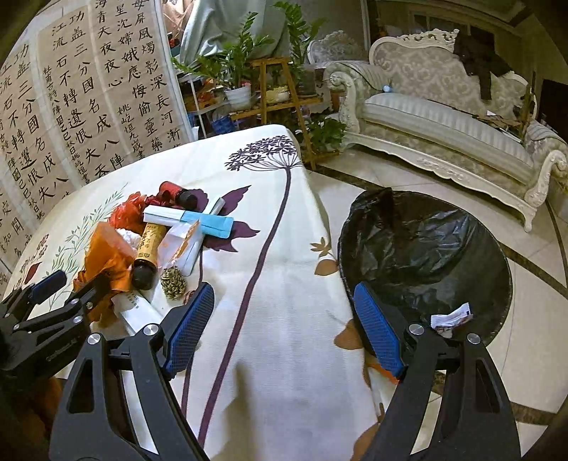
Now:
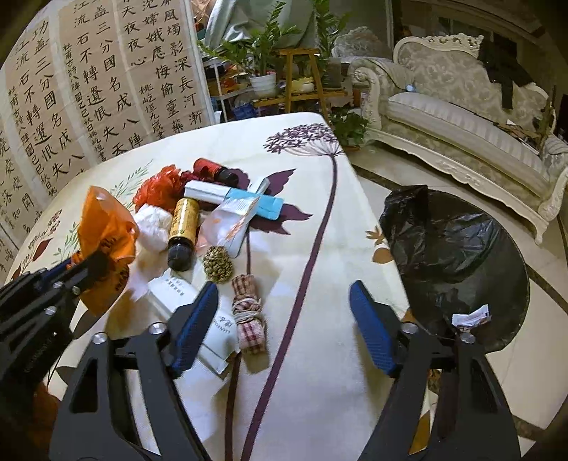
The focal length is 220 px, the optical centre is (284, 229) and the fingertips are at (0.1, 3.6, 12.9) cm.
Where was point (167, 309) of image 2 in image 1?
[132, 324]
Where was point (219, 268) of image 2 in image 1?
[173, 286]
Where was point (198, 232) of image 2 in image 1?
[157, 254]
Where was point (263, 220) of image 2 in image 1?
[215, 239]
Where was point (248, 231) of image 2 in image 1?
[201, 250]
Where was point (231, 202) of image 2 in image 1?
[179, 226]
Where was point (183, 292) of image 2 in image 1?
[144, 308]
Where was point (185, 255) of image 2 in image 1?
[147, 276]
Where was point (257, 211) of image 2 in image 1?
[208, 232]
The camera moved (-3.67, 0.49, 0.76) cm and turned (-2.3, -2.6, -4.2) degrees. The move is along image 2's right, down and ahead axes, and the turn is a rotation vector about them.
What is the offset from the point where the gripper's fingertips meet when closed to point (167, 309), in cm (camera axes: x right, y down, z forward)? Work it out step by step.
Match in image 1: (132, 324)
Lens distortion: too large to triangulate
Depth by eye ~ 12.9 cm
Right of the camera ~ -8.1 cm
Down from the camera ~ 5.6 cm
From the fingertips = (right, down, depth) - fingertips = (-8.1, 5.6, 12.9) - (0.1, 3.6, 12.9) = (-8.2, 2.0, 0.0) cm
Would closing now pinch that exact spot? no
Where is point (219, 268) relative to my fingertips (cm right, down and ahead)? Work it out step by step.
Match in image 1: (173, 286)
Lens distortion: too large to triangulate
Depth by eye ~ 15.0 cm
Right of the camera ~ -4.6 cm
Down from the camera ~ 2.8 cm
From the fingertips = (right, down, depth) - fingertips = (-4.6, 2.8, 15.0) - (0.1, 3.6, 12.9) = (-4.7, -0.8, 2.1) cm
Would closing now pinch that exact spot? no
